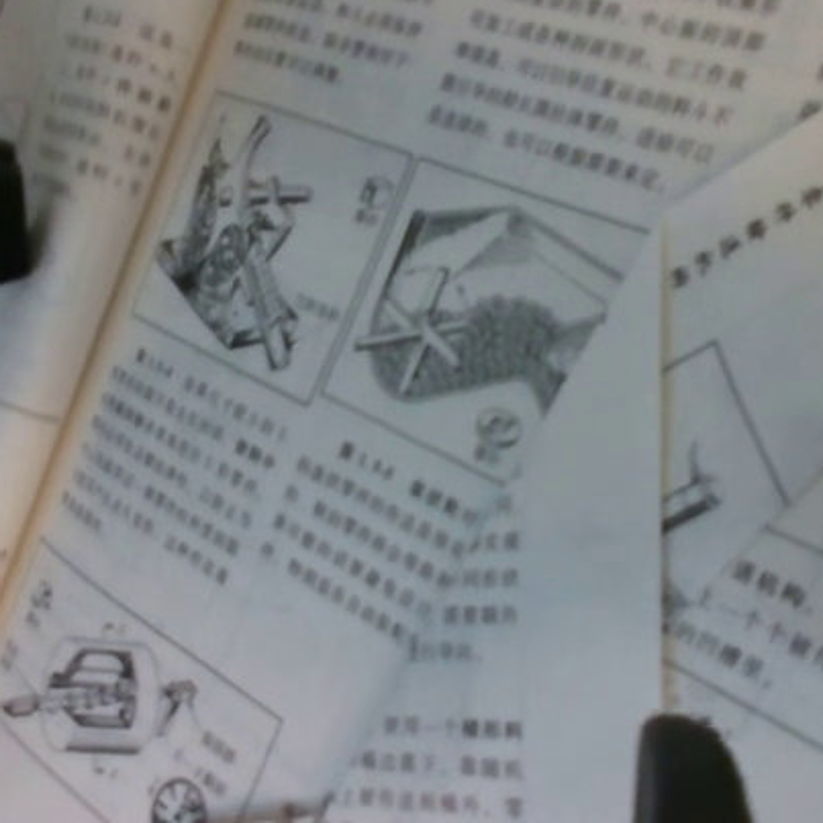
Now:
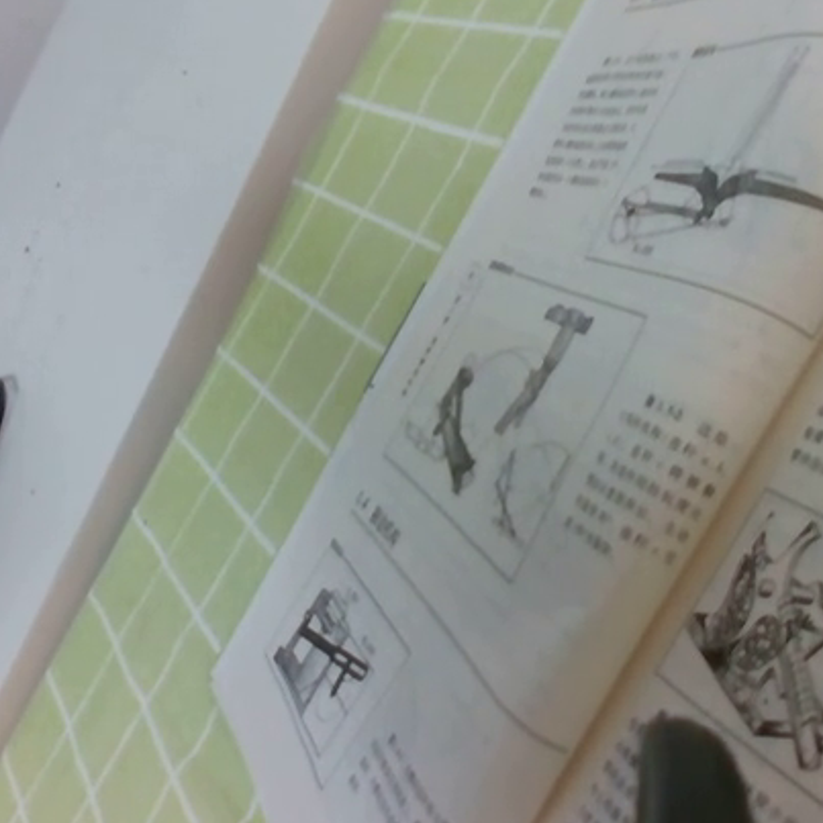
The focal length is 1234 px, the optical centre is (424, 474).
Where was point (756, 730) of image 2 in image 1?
[229, 343]
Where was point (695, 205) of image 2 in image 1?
out of view
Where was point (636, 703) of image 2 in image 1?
[116, 349]
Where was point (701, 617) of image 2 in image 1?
[169, 244]
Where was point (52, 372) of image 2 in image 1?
out of view
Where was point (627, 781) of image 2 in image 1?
[116, 429]
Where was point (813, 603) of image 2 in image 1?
[270, 201]
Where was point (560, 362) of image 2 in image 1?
[3, 7]
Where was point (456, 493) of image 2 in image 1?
out of view
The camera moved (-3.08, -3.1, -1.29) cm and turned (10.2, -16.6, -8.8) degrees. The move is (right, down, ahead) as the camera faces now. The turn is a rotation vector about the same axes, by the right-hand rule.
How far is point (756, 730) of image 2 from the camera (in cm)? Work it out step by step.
In image 1: (229, 343)
Lens distortion: small
Without the rotation = (229, 343) rotated by (-10.2, 16.6, 8.8) degrees = (594, 564)
Parallax in y = 564 - 730 = -166 px
Pixels from centre = 564 - 474 = 90 px
Depth = (focal length * move down - pixels from centre * move ahead) / parallax = (1234 * (-3.1) - 90 * (-1.29)) / (-166) = (-3825.4 - (-116.1)) / (-166) = -3709.3 / (-166) = 22.3 cm
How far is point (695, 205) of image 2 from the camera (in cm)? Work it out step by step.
In image 1: out of view, so can't triangulate
Depth ≈ 28.7 cm
